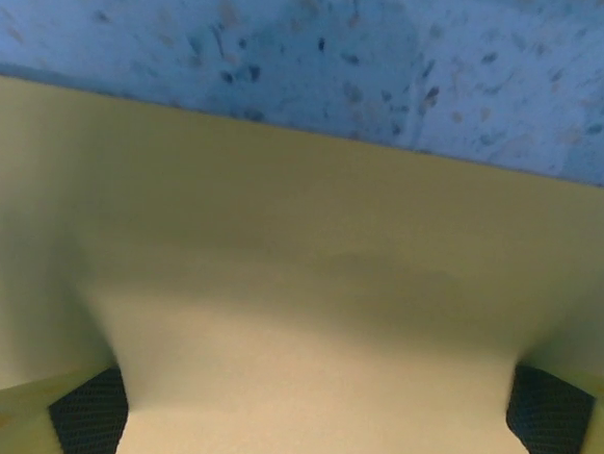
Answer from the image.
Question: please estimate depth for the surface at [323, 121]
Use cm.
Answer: 7.2

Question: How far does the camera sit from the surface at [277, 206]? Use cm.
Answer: 7.7

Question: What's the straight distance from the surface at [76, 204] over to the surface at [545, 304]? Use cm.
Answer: 9.6

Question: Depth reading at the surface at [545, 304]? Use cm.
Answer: 8.2

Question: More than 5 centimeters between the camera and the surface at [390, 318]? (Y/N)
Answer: Y

